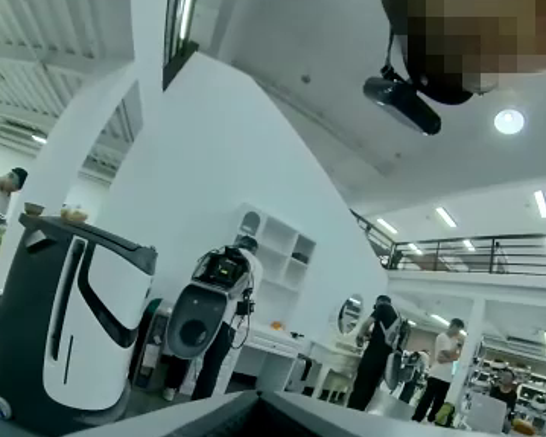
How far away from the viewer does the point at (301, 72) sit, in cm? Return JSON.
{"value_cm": 493.7}
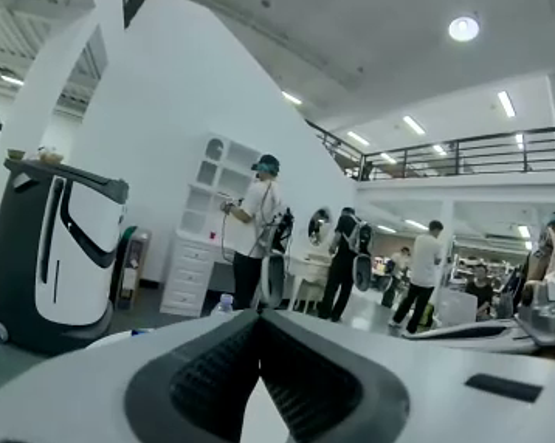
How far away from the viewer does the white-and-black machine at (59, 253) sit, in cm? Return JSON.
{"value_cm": 86.7}
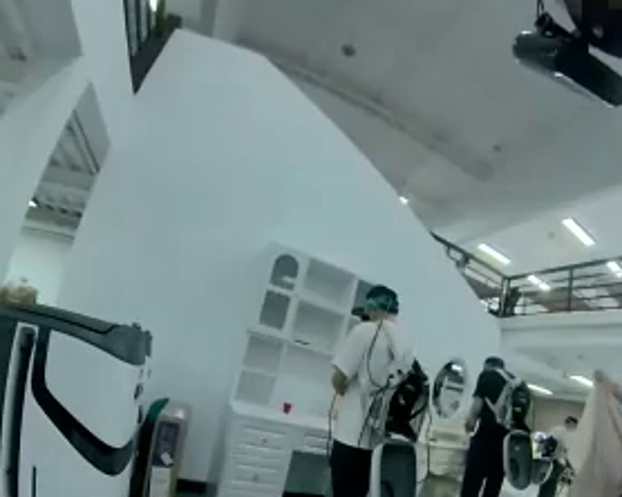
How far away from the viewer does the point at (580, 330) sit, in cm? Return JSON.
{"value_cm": 380.1}
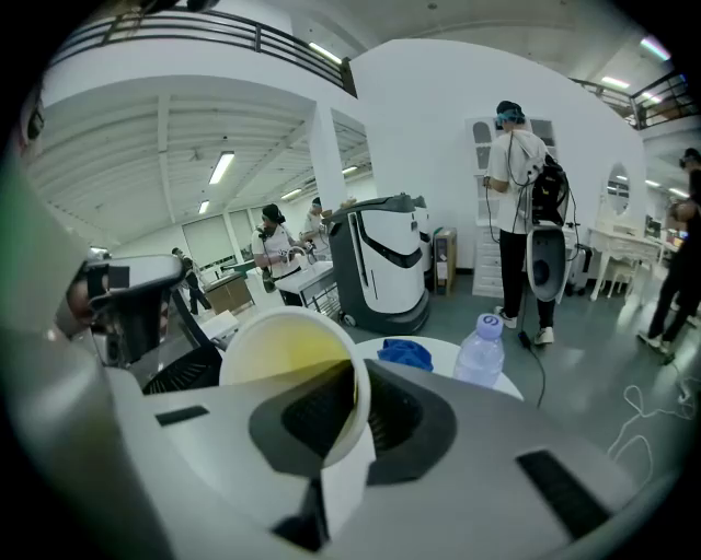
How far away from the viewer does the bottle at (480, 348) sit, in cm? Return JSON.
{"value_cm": 16.5}
